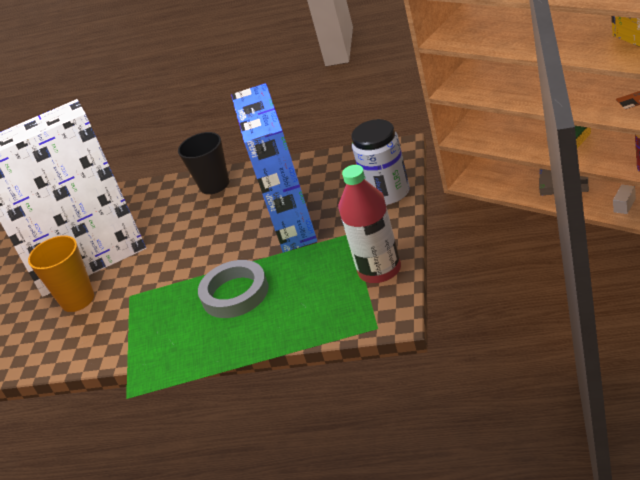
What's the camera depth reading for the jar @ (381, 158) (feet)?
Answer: 5.2 feet.
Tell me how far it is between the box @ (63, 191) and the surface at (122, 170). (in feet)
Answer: 5.6 feet.
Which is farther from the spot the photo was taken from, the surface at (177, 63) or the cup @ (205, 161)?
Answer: The surface at (177, 63).
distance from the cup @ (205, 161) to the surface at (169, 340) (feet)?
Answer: 1.2 feet.
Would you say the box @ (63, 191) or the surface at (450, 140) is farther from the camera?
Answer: The surface at (450, 140).
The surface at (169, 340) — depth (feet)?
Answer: 5.0 feet.
